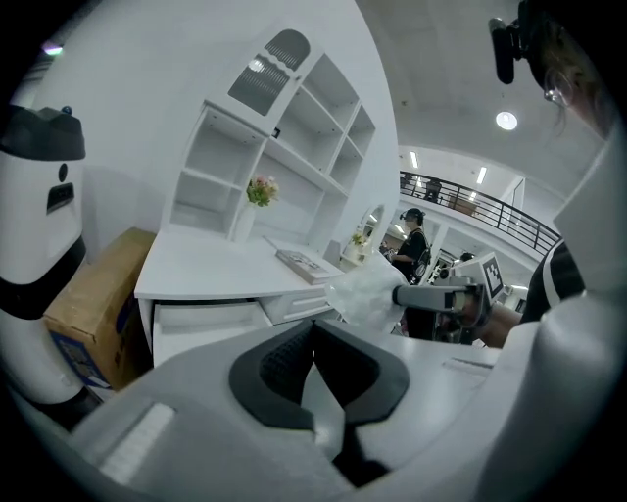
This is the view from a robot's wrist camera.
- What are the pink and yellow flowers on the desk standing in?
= A white vase
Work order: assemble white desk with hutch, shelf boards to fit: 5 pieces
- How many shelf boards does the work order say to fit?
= 5 pieces
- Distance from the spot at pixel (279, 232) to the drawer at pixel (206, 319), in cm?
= 80.7
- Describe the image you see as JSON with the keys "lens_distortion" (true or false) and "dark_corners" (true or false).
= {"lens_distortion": true, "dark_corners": true}
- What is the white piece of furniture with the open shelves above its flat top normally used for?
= It is a desk, normally used for working or studying at, with shelves for storage.
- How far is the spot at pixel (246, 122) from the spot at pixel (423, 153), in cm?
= 619.7
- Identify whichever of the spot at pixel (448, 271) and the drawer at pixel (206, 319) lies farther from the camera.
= drawer at pixel (206, 319)
